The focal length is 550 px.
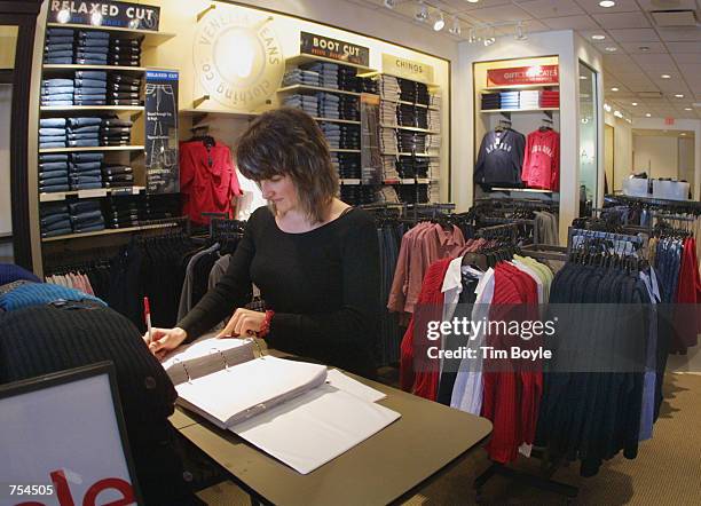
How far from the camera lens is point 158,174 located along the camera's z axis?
14.0 ft

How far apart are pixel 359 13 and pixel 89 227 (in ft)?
12.2

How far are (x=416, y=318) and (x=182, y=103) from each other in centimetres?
319

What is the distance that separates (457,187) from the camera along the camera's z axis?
25.6 ft

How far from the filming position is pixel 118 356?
2.86 ft

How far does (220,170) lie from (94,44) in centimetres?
135

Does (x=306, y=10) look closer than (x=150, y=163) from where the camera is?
No

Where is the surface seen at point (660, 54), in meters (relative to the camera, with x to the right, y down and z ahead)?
(4.75, -3.05, 8.47)

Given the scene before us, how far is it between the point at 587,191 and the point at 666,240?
4402mm

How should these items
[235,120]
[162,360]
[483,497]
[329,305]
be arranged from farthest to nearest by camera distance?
[235,120] → [483,497] → [329,305] → [162,360]

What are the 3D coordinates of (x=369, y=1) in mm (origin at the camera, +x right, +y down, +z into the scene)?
(202, -2693, 5914)

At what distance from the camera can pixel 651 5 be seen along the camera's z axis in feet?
19.6

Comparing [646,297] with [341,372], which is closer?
[341,372]

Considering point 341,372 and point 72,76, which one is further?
point 72,76

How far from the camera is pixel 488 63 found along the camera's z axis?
762 centimetres

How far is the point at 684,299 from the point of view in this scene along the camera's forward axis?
374 centimetres

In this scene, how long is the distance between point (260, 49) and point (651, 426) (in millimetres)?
4457

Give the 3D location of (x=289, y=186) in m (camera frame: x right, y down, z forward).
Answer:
(-0.20, -0.22, 1.80)

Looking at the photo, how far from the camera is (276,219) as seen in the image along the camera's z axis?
1.95 metres

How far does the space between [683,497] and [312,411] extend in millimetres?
2519

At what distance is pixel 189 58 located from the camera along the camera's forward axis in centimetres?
479

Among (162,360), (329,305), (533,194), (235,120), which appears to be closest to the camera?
(162,360)

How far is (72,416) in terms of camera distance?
0.82 meters
